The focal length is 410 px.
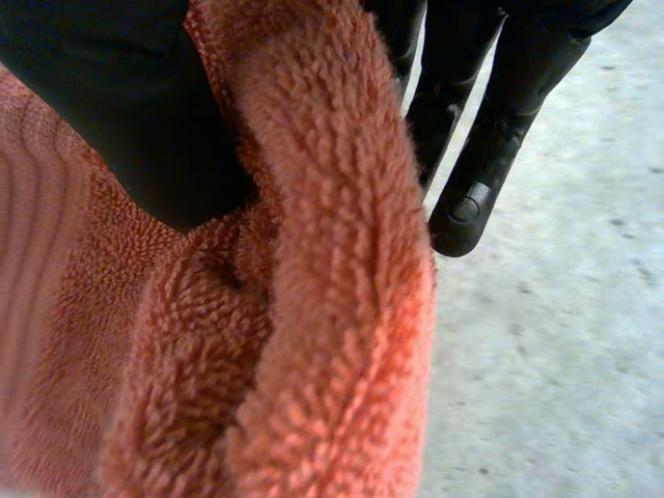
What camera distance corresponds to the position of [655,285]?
0.53 metres

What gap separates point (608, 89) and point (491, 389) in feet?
1.80

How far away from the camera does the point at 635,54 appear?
0.71m

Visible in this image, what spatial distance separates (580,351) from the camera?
485mm

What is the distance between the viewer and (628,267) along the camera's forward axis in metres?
0.54

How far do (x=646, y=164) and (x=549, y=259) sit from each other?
0.25m

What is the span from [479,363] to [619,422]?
0.17 metres

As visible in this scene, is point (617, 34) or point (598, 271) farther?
point (617, 34)

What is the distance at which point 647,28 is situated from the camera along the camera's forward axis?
2.422 feet

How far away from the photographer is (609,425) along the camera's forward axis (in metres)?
0.45

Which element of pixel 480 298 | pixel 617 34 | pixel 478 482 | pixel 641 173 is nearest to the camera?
pixel 478 482

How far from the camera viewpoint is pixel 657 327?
1.657 feet

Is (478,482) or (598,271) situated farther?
(598,271)

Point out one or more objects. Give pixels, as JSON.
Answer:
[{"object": "towel", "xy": [311, 311]}]

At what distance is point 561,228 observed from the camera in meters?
0.56

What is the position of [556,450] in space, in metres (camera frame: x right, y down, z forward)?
(0.247, 0.222, 0.437)

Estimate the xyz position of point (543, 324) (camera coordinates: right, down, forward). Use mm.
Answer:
(262, 96, 496)

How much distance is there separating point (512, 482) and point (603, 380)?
0.17 meters
